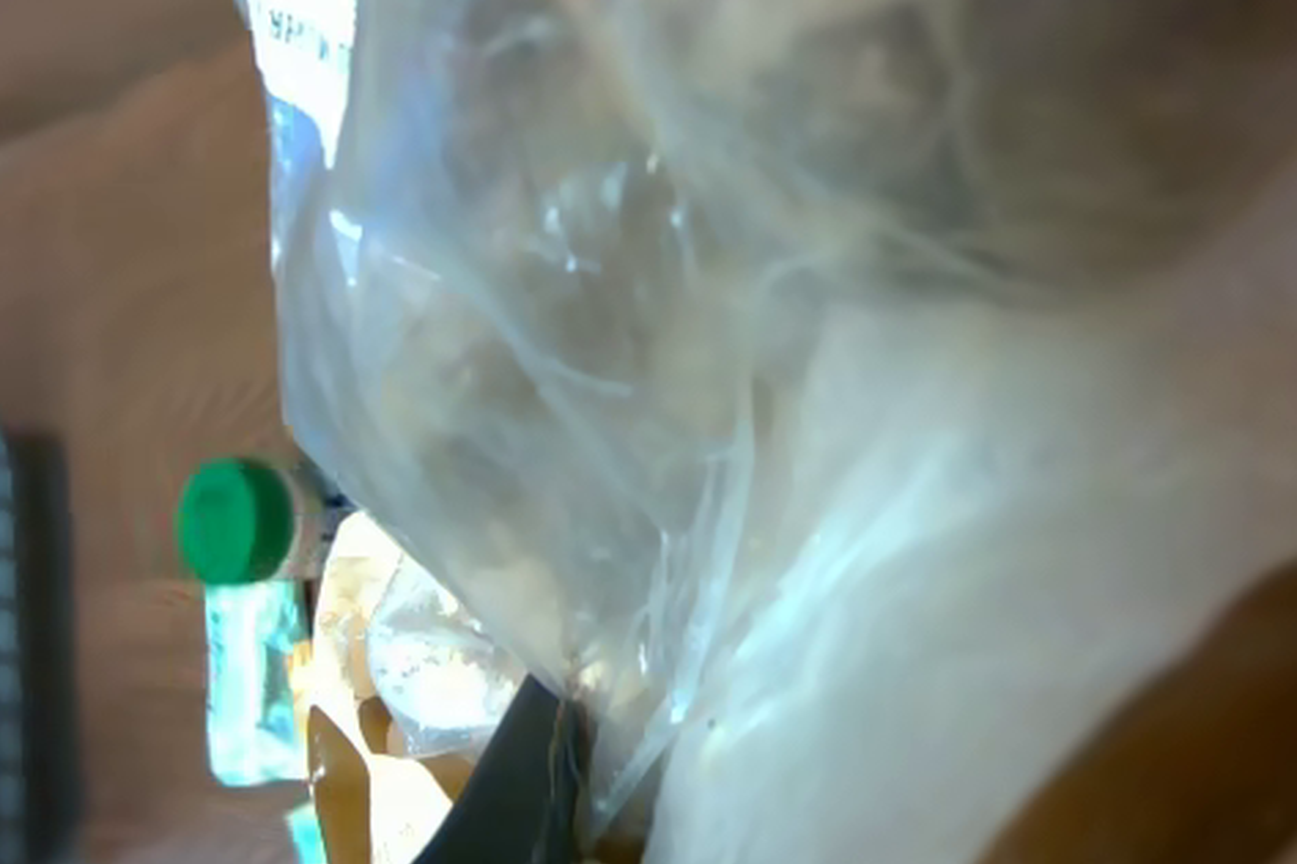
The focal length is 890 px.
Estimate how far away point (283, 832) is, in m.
0.523
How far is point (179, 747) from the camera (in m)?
0.581
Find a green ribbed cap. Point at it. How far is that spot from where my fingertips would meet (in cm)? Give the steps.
Where the fingertips would meet: at (634, 715), depth ≈ 9.5 cm
Green ribbed cap: at (234, 517), depth ≈ 43.8 cm
Ahead = object depth - fingertip depth = 43.8 - 9.5 = 34.3 cm
Right of the fingertips ≈ -19.8 cm
Down from the fingertips ≈ 2.9 cm
Distance = √(ahead² + right² + down²) = √(34.3² + (-19.8)² + 2.9²) = 39.7 cm
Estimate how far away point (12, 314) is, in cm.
75.0
